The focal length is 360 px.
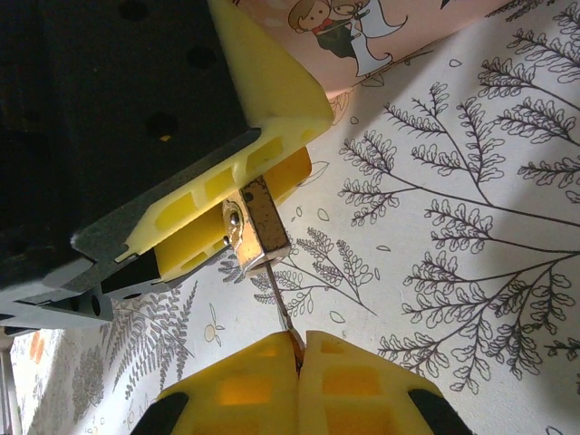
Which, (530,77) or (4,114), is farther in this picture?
(530,77)

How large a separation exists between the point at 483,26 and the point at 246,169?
8.4 cm

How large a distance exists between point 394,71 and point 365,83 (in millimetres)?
12

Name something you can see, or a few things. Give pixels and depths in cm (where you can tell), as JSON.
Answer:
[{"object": "pink box", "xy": [381, 36], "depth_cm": 11.3}, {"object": "padlock", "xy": [256, 227], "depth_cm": 8.8}, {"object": "key", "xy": [279, 304]}]

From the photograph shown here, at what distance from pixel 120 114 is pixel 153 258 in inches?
1.95

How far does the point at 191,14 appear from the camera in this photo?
0.235 feet

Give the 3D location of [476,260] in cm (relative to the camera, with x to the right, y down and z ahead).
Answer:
(4.6, 1.1, 8.9)

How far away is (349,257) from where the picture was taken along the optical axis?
4.64 inches

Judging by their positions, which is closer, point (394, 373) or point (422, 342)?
point (394, 373)

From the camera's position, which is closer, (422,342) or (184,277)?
(422,342)

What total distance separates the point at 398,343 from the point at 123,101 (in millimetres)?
89

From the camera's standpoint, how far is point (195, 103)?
66mm

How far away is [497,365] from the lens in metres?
0.080

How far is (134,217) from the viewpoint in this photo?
0.210ft

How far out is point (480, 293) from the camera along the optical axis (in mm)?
86

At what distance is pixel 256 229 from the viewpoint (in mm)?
87

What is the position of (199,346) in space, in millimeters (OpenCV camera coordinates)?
(-44, 62, 168)

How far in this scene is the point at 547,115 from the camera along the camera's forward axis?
85 millimetres
